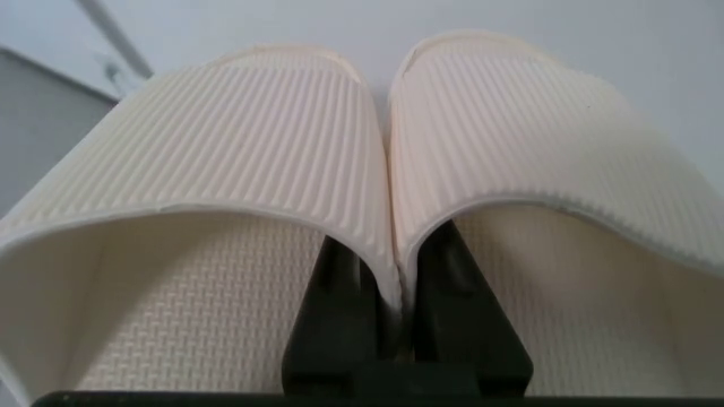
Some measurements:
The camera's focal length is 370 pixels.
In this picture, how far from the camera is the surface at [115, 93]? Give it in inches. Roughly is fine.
Roughly 28 inches.
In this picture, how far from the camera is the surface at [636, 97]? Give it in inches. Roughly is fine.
Roughly 11 inches.
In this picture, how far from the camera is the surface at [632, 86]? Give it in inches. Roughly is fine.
Roughly 11 inches.
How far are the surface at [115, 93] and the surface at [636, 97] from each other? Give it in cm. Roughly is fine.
They're about 83 centimeters apart.
